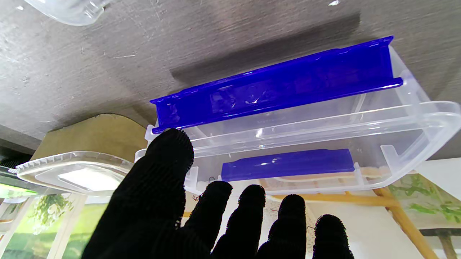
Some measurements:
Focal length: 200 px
Operator: gripper aperture needed for the blue latches? (in millimetres) Just the number.
Robot: 25
Operator: Compute the depth of the blue latches in camera coordinates. (in millimetres) Just the number.
Robot: 114
Operator: Need to know how long the blue latches is before moving on. (in millimetres) Just the number.
Robot: 139
